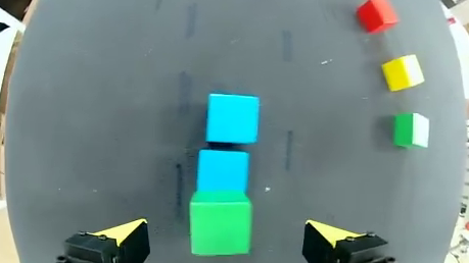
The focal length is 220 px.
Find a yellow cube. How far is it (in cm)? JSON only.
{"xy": [403, 71], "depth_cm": 14.6}
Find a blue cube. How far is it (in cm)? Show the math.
Position in the image: (232, 117)
Opposite edges: (208, 117), (258, 120)
Size in the image = sqrt((258 - 208)^2 + (120 - 117)^2) = 50 px
Physical size ≈ 3.1 cm
Depth = focal length * physical size / size in the image = 220 * 3.1 / 50 = 13.6 cm
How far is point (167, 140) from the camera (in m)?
0.159
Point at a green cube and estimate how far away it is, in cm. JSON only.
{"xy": [221, 214], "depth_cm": 10.3}
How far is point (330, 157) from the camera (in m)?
0.168
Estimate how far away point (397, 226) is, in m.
0.175
